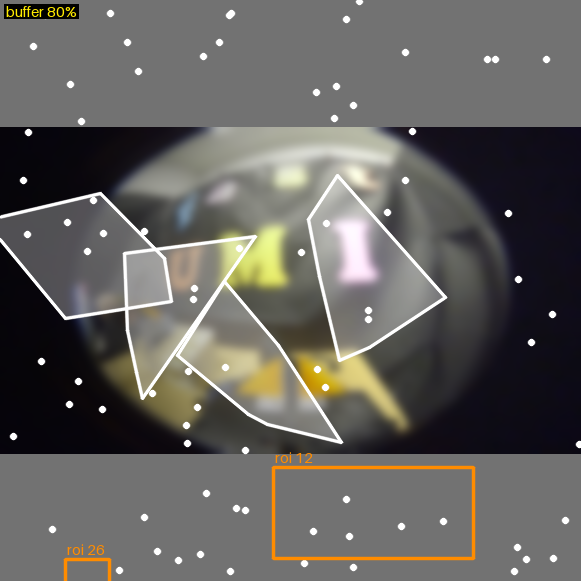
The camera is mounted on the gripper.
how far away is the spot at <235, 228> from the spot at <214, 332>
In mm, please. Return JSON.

{"result_mm": 625}

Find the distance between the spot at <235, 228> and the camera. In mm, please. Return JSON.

{"result_mm": 627}

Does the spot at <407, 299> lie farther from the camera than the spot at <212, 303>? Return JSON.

{"result": false}

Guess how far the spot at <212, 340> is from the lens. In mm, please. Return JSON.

{"result_mm": 467}

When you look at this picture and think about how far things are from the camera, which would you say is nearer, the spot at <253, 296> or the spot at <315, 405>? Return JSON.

{"result": "spot at <315, 405>"}

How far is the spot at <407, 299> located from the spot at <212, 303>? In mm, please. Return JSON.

{"result_mm": 916}

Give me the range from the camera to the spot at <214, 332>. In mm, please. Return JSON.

{"result_mm": 722}

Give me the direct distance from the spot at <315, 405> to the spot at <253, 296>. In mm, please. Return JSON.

{"result_mm": 607}

